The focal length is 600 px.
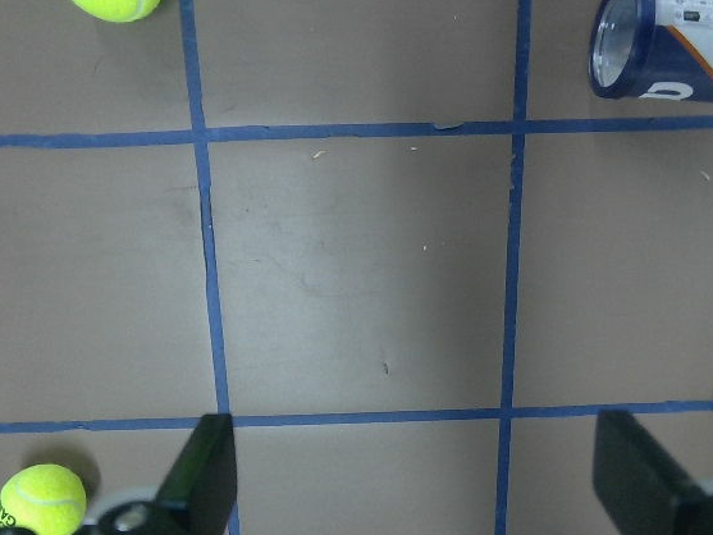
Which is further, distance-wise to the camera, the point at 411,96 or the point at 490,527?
the point at 490,527

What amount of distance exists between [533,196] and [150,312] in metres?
0.317

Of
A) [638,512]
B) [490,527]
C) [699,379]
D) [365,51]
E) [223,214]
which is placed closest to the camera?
[638,512]

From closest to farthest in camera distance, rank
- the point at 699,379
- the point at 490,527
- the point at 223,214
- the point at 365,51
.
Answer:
the point at 365,51
the point at 223,214
the point at 699,379
the point at 490,527

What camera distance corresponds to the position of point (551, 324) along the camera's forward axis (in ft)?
1.604

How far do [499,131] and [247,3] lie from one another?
20.4 centimetres

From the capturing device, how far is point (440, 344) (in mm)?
493

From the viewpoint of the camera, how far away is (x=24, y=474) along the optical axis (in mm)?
487

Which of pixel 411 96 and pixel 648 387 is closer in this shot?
pixel 411 96

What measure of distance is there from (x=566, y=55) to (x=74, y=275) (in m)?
0.411

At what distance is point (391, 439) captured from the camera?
0.515 meters

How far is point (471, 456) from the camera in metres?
0.520

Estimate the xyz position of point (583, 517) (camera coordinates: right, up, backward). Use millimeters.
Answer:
(206, -228, -536)

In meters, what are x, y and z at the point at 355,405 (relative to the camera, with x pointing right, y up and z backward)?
(-0.001, -0.117, -0.507)

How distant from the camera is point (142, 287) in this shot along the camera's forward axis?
1.572ft

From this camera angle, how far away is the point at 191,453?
0.400ft

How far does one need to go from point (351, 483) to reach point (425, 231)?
0.767 feet

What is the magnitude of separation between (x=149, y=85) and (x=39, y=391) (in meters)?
0.268

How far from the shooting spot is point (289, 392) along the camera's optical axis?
503mm

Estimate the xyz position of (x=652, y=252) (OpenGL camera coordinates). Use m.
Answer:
(0.237, 0.012, -0.473)

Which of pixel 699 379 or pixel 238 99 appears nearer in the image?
pixel 238 99

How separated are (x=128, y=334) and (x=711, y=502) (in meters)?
0.460

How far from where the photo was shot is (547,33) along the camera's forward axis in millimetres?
433
